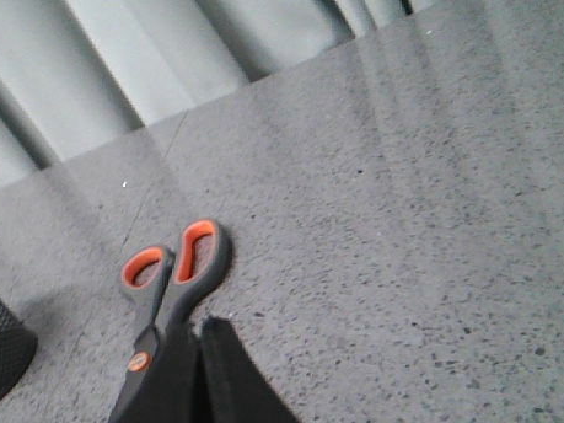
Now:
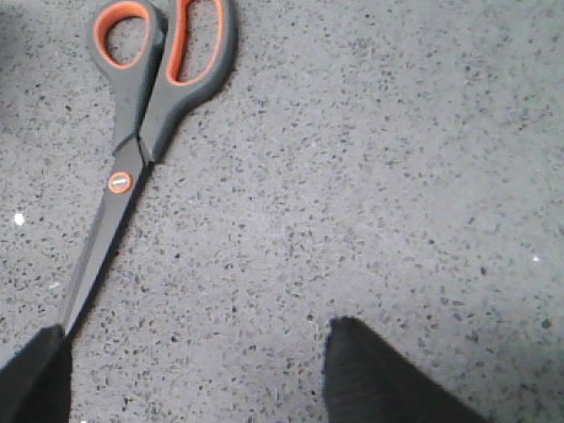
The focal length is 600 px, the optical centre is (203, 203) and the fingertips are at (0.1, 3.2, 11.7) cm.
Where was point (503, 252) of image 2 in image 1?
[480, 311]
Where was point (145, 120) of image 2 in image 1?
[158, 314]
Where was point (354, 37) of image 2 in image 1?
[320, 218]
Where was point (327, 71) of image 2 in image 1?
[303, 244]
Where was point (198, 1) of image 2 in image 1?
[201, 238]
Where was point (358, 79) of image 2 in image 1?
[328, 240]
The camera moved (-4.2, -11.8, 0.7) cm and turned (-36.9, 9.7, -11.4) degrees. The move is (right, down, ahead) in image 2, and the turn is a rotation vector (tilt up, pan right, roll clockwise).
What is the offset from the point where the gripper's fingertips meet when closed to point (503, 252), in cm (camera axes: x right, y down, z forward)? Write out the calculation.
Match in image 1: (480, 311)
Lens distortion: small
Corrected for the turn = (480, 311) rotated by (36.9, -9.7, 11.4) degrees = (390, -44)
Disparity in y = -44 - 252 = -296 px
Pixels from centre = -44 - 203 = -247 px
Depth = (focal length × move down - pixels from centre × move ahead) / disparity = (600 × (-11.8) - (-247) × 0.7) / (-296) = (-7080 - (-172.9)) / (-296) = -6907.1 / (-296) = 23.3 cm
Right of the camera ≈ 11.5 cm
Down from the camera ≈ 1.9 cm
Offset = (right, down, depth) - fingertips = (11.5, 1.9, 23.3) - (0.1, 3.2, 11.7) = (11.4, -1.3, 11.6) cm
If I closed now, would that point be between the fingertips? no
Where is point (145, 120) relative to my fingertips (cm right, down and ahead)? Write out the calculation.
Match in image 1: (158, 314)
Lens distortion: small
Corrected for the turn = (158, 314) rotated by (36.9, -9.7, 11.4) degrees = (59, -122)
Disparity in y = -122 - 120 = -242 px
Pixels from centre = -122 - 203 = -325 px
Depth = (focal length × move down - pixels from centre × move ahead) / disparity = (600 × (-11.8) - (-325) × 0.7) / (-242) = (-7080 - (-227.5)) / (-242) = -6852.5 / (-242) = 28.3 cm
Right of the camera = (x - centre x) × depth / focal length = (145 - 203) × 28.3 / 600 = -2.7 cm
Down from the camera = (y - centre y) × depth / focal length = (120 - 203) × 28.3 / 600 = -3.9 cm
Offset = (right, down, depth) - fingertips = (-2.7, -3.9, 28.3) - (0.1, 3.2, 11.7) = (-2.8, -7.1, 16.6) cm
If I closed now, would that point be between the fingertips? no
